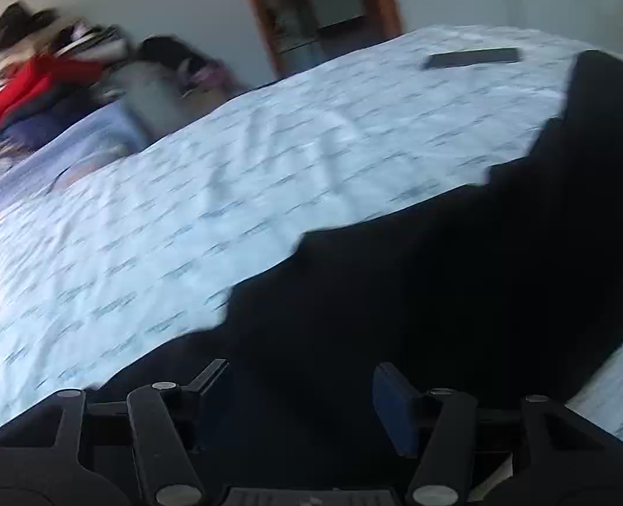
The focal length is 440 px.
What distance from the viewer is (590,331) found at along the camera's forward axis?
212mm

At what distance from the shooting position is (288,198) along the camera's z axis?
43.8cm

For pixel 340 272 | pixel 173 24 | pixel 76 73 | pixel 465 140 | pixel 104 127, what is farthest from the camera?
pixel 173 24

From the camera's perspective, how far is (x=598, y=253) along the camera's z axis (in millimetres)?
251

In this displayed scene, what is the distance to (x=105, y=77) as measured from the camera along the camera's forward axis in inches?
77.69

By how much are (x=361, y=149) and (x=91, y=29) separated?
6.910 feet

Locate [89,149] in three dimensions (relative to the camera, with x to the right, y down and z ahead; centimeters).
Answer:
(-60.7, -28.7, 107.2)

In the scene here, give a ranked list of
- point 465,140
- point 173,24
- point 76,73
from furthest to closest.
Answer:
point 173,24, point 76,73, point 465,140

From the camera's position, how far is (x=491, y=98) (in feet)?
1.616

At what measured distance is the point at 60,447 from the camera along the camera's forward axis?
0.218 feet

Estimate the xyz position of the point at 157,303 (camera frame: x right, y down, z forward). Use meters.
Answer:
(-0.134, 0.043, 0.365)

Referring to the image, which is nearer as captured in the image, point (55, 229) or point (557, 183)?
point (557, 183)

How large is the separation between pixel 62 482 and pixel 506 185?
0.348 metres

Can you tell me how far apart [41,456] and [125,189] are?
0.620m

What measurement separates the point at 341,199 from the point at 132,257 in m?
0.229

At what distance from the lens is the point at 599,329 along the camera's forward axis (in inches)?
8.30

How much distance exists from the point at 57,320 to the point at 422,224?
0.363m

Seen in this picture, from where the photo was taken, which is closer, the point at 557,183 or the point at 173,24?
the point at 557,183

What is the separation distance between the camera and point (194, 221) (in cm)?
46.0

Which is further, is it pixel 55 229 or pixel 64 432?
pixel 55 229

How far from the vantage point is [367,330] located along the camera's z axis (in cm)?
26.6

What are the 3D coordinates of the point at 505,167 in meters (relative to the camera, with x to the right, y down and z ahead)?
(0.172, -0.077, 0.358)

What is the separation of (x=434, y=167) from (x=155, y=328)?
29.4 centimetres
